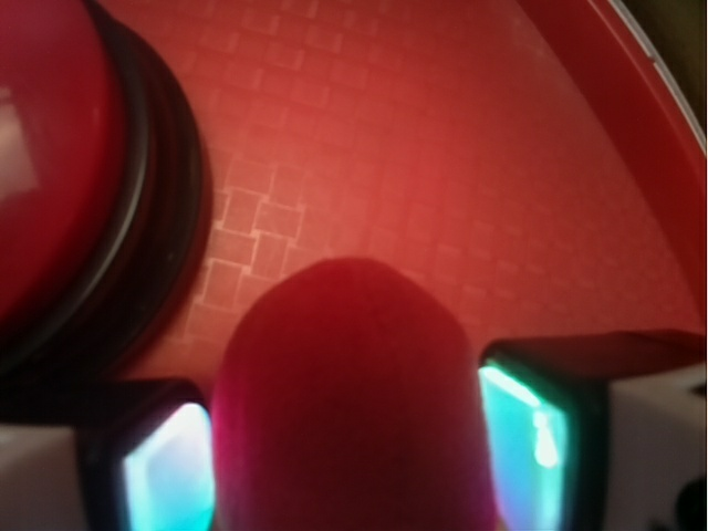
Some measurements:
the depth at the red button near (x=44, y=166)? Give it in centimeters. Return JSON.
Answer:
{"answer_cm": 4.7}
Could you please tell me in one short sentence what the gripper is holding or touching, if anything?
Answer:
The gripper has a dark red object with a rounded top between its fingers.
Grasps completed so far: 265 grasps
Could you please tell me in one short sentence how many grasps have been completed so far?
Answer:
So far, 265 grasps have been completed.
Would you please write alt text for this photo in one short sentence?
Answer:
Close-up of a gripper with glowing fingertips around a rounded red object, above a red surface with a woven pattern.
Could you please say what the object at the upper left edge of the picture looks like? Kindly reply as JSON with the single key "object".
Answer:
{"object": "shiny red dome with a black round base, like a push button"}
